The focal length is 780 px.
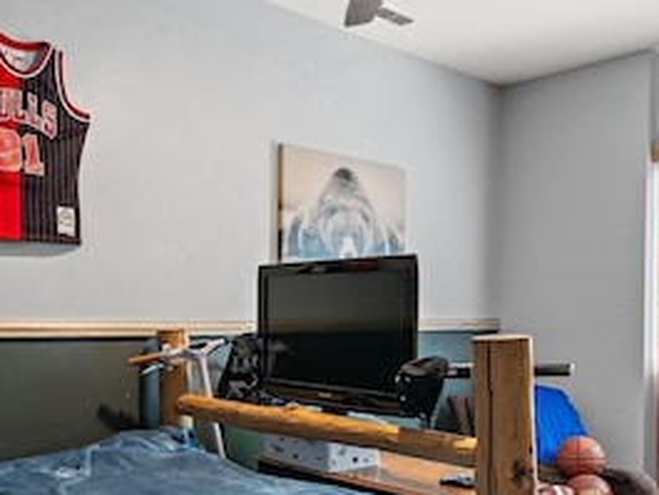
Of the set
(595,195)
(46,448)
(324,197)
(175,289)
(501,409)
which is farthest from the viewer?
(595,195)

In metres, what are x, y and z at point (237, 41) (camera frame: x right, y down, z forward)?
(-0.42, -0.90, 3.51)

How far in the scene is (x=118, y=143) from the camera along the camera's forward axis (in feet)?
9.97

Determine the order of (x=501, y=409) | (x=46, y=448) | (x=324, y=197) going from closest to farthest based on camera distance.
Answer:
(x=501, y=409)
(x=46, y=448)
(x=324, y=197)

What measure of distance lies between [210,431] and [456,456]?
1243mm

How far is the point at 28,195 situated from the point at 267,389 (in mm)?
1138

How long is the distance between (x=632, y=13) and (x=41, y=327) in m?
3.04

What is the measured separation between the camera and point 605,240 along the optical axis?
449cm

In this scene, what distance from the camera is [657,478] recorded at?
422 cm

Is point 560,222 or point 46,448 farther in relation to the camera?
point 560,222

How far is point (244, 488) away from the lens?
2.13 metres

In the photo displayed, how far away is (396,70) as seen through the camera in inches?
170

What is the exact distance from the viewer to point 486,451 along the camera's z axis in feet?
5.96

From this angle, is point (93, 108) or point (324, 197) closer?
point (93, 108)

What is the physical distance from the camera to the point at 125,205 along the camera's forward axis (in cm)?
305

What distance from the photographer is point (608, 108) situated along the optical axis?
458 centimetres

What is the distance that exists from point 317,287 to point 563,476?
1.78 meters

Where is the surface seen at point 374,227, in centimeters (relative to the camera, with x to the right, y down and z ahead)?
(21, -9, 412)

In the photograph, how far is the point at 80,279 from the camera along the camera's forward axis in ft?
9.45

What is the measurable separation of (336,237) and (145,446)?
1.67 meters

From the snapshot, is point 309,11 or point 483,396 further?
point 309,11

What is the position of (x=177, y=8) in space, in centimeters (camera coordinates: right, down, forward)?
(-64, -98, 329)

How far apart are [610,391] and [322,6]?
254 cm
